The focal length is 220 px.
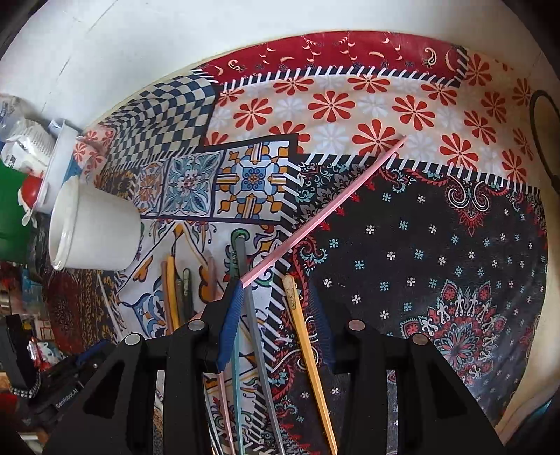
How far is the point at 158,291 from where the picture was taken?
0.609 feet

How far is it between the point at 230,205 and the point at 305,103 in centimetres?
11.3

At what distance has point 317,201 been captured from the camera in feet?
0.489

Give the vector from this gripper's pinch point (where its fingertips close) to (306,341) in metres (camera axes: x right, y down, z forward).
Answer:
(0.021, 0.037, 0.002)

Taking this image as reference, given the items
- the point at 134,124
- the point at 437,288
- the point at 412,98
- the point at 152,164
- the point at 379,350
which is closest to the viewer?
the point at 379,350

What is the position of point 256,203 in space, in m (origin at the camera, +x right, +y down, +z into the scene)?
(-0.013, -0.021, 0.165)

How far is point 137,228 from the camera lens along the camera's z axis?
0.200 m

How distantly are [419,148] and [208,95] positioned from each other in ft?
0.743

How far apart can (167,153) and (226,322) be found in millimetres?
206

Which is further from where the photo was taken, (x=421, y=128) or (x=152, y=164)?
(x=152, y=164)

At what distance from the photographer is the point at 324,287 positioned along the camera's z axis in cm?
13.8

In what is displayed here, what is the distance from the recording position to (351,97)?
0.153 m

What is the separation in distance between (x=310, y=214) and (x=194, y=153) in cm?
13.3

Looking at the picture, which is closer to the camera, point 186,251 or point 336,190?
point 336,190

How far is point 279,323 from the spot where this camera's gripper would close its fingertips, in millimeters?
32

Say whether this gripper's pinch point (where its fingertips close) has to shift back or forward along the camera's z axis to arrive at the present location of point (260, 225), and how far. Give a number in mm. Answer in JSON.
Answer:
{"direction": "forward", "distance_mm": 31}

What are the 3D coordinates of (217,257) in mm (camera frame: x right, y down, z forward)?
(-45, 21, 169)

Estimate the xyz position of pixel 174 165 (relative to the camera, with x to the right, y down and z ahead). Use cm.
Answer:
(-10.4, -6.9, 20.3)

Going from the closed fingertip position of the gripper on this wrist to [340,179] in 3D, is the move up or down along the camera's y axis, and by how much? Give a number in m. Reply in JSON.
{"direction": "up", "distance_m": 0.073}

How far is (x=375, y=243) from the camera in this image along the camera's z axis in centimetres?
13.3

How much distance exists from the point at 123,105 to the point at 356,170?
12.28 inches

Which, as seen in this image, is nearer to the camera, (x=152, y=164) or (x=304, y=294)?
(x=304, y=294)

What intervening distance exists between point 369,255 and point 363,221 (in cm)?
2.3

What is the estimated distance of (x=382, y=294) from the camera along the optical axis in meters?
0.125

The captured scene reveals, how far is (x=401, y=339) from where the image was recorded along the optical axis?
0.069 m

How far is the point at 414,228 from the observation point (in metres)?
0.125

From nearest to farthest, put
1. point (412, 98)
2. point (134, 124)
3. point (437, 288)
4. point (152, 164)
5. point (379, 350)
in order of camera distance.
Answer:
1. point (379, 350)
2. point (437, 288)
3. point (412, 98)
4. point (152, 164)
5. point (134, 124)
